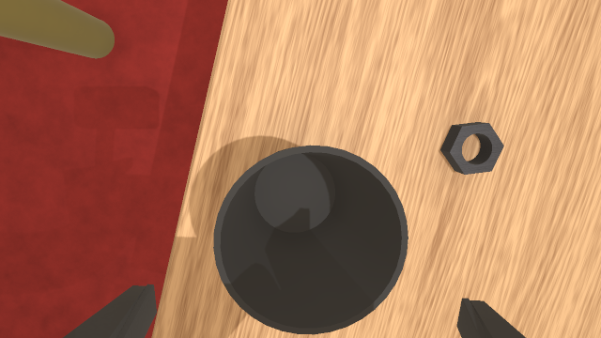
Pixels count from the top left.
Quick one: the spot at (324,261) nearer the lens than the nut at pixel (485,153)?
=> yes
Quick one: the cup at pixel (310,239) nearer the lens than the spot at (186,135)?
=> yes
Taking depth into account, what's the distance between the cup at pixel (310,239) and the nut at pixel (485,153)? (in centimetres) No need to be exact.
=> around 13 centimetres
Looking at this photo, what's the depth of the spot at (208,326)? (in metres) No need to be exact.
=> around 0.33 metres
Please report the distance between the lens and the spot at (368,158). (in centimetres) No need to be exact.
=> around 32 centimetres
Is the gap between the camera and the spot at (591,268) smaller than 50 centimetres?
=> yes
